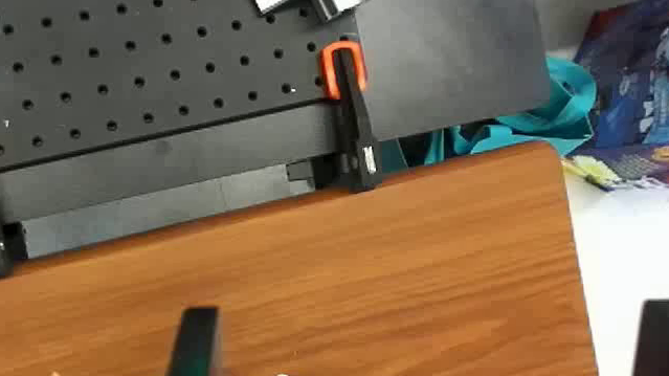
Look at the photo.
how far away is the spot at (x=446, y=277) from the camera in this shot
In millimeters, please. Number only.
591
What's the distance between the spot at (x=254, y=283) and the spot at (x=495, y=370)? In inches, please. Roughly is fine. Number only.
8
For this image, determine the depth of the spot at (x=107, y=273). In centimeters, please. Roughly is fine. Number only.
52
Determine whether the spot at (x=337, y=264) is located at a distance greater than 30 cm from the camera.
Yes
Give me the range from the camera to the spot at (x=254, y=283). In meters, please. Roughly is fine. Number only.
0.55
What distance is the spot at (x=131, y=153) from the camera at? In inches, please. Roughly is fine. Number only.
21
